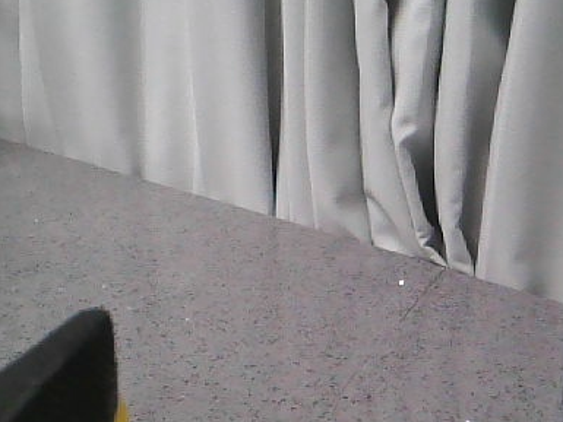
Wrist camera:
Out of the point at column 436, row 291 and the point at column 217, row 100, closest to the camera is the point at column 436, row 291.
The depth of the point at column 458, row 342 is 58.1 centimeters.
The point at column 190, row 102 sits 81.3 centimeters from the camera.
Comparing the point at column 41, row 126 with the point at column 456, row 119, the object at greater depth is the point at column 41, row 126.
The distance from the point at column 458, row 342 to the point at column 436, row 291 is 7.7 centimeters.
